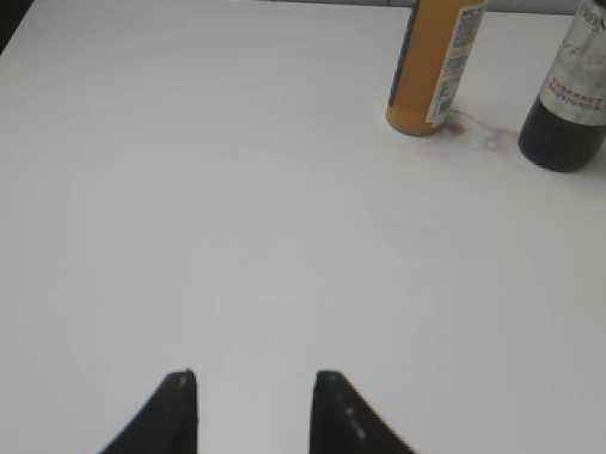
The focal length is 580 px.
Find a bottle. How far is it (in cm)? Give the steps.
Position in the image: (445, 20)
Edge pixels: (402, 50), (463, 66)
Apparent size = sqrt((463 - 402)**2 + (66 - 50)**2) = 63 px
Physical size ~ 4.8 cm
Distance = focal length * physical size / apparent size = 580 * 4.8 / 63 = 44.2 cm
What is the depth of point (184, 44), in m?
0.61
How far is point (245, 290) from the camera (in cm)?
41.2
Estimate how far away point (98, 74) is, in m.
0.58
